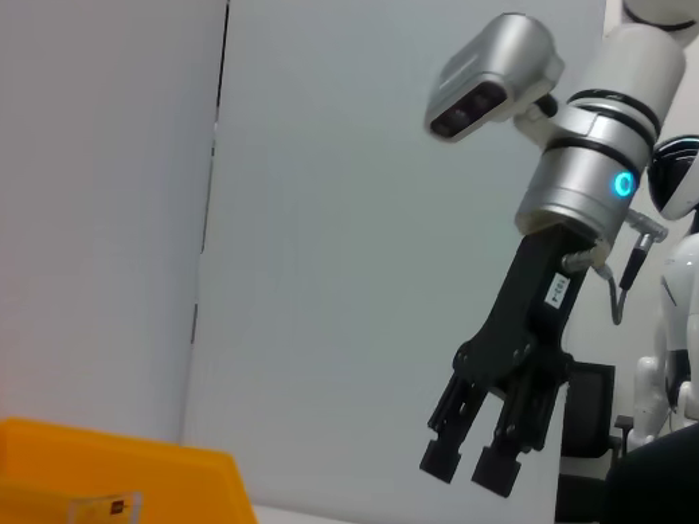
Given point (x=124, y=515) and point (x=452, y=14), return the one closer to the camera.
Point (x=124, y=515)
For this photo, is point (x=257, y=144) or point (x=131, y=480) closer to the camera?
Point (x=131, y=480)
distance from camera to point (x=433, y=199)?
84.8cm
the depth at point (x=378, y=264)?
86.0cm
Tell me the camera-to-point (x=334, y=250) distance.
87.2cm
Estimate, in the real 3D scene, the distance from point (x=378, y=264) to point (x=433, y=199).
8.9cm
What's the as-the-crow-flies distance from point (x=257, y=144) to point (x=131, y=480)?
43.1cm
